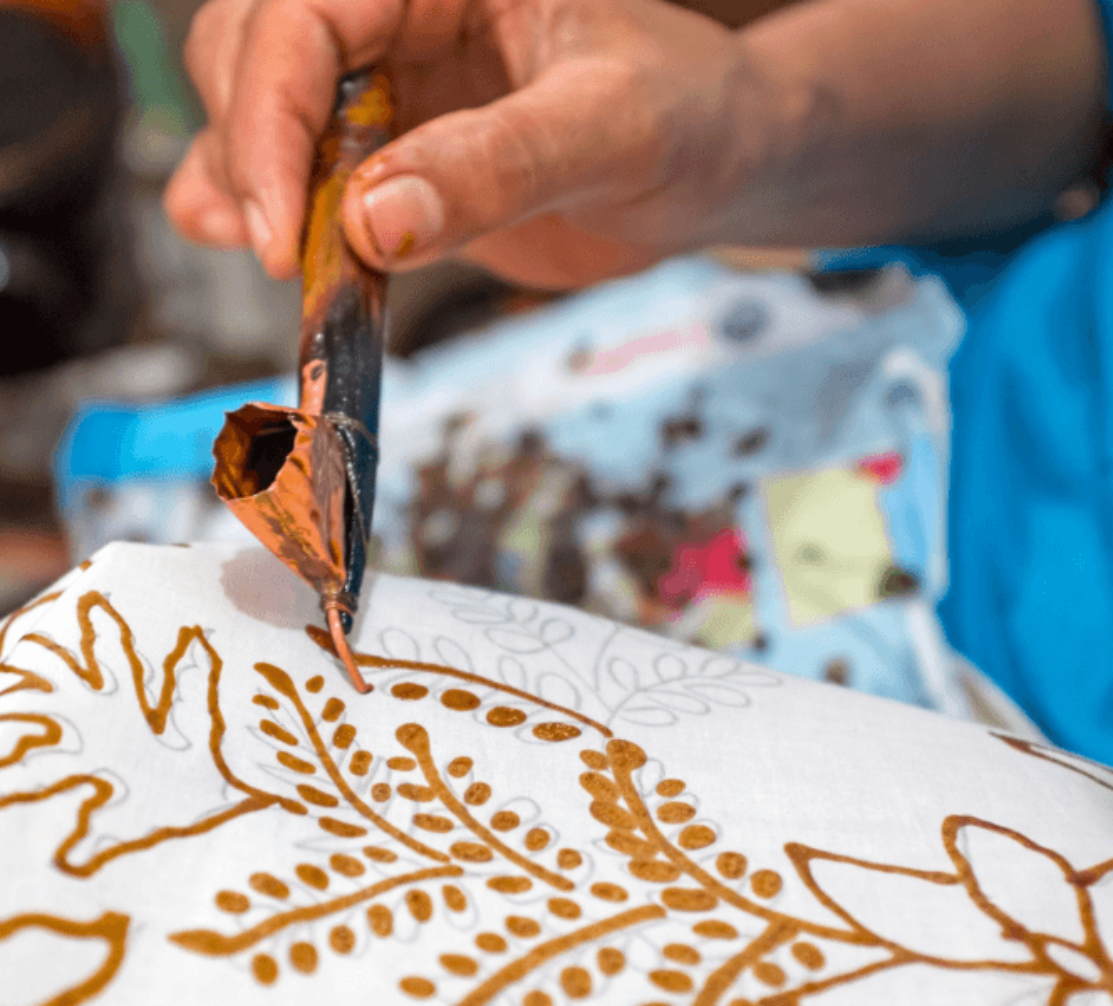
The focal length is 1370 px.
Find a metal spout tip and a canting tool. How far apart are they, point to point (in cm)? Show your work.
Metal spout tip: pixel (344, 649), depth ≈ 23.6 cm
Canting tool: pixel (339, 393), depth ≈ 25.1 cm
Difference in the image plane ≈ 4.5 cm
Depth difference = 25.1 − 23.6 = 1.5 cm
Total distance = √(difference in the image plane² + depth difference²) = √(4.5² + 1.5²) = 4.7 cm
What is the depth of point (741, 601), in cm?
37.2
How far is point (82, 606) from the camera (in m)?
0.223
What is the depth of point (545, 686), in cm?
24.2
